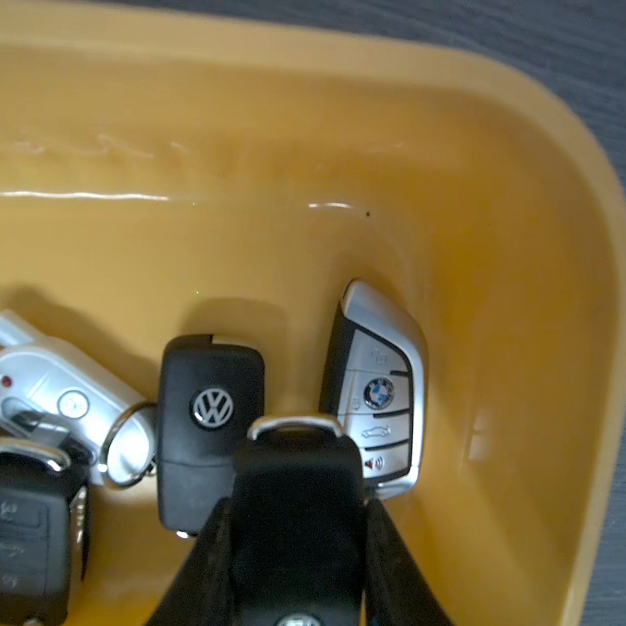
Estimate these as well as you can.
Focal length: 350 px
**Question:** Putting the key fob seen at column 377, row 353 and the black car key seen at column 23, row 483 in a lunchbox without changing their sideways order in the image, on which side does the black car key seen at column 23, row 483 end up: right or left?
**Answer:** left

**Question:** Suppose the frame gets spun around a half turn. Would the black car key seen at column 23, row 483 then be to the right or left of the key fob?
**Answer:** right

